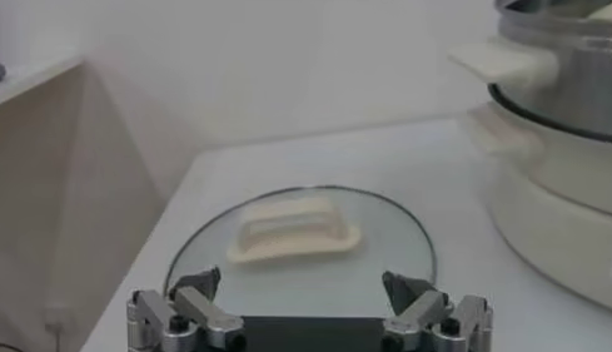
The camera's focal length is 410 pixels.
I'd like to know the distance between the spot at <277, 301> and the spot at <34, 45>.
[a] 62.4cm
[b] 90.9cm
[a] 62.4cm
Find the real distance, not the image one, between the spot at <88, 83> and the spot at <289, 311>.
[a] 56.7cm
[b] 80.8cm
[a] 56.7cm
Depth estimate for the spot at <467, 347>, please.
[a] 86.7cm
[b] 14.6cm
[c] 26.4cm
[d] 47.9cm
[b] 14.6cm
